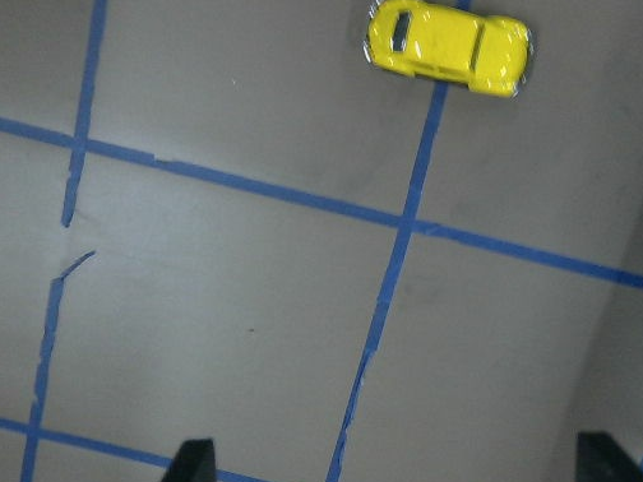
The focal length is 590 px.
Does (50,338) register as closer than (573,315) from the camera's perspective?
No

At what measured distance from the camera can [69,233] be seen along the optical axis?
18.04 inches

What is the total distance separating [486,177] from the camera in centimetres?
42.8

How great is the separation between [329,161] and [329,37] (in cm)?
8.6

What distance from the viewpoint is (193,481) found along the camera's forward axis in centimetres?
12.7

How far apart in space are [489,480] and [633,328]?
0.549 ft

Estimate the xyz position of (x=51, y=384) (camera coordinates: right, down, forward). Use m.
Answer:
(-0.216, 0.115, 0.487)

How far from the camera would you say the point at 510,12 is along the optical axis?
0.404 meters

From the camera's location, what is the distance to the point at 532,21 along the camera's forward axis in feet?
1.325

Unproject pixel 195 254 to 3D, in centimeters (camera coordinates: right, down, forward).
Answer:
(-9.5, 1.0, 45.5)

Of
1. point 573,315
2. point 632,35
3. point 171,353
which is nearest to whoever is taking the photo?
point 632,35

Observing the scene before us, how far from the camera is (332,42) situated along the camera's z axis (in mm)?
415

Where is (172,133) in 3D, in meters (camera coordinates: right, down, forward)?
(-0.108, -0.078, 0.436)

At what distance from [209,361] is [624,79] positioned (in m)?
0.372

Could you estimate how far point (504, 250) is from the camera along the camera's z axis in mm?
438

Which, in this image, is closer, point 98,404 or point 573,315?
point 573,315

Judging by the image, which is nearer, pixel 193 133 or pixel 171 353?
pixel 193 133

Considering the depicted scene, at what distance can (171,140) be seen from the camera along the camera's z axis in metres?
0.437

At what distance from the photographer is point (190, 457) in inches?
5.34

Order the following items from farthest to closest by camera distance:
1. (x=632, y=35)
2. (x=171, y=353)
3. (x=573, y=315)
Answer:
(x=171, y=353) → (x=573, y=315) → (x=632, y=35)

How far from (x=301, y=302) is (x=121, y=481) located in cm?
21.8

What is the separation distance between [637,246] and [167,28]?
37.5cm

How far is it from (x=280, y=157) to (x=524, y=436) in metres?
0.293
